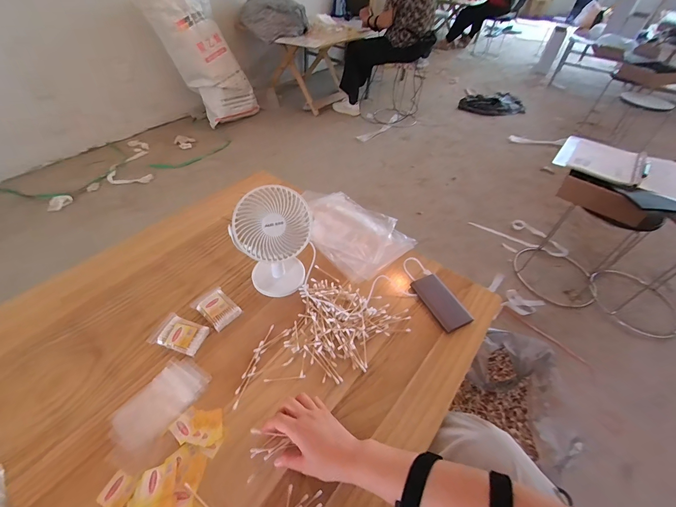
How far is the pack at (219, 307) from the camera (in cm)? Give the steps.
Edges: (202, 295), (230, 323)
True span ≈ 7.8 cm
Span in the image = √((230 − 202)² + (323 − 295)²) = 40 px
Focal length ≈ 310 px
Distance = focal length × true span ÷ span in the image = 310 × 7.8 ÷ 40 = 60.5 cm
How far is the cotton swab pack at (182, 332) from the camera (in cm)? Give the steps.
Edges: (156, 330), (200, 347)
True span ≈ 8.8 cm
Span in the image = √((200 − 156)² + (347 − 330)²) = 47 px
Distance = focal length × true span ÷ span in the image = 310 × 8.8 ÷ 47 = 58.0 cm
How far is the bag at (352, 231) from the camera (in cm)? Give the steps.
Edges: (306, 191), (384, 267)
True span ≈ 28.6 cm
Span in the image = √((384 − 306)² + (267 − 191)²) = 109 px
Distance = focal length × true span ÷ span in the image = 310 × 28.6 ÷ 109 = 81.3 cm
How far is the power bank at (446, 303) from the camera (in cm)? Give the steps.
Edges: (422, 277), (461, 327)
True span ≈ 13.6 cm
Span in the image = √((461 − 422)² + (327 − 277)²) = 63 px
Distance = focal length × true span ÷ span in the image = 310 × 13.6 ÷ 63 = 66.9 cm
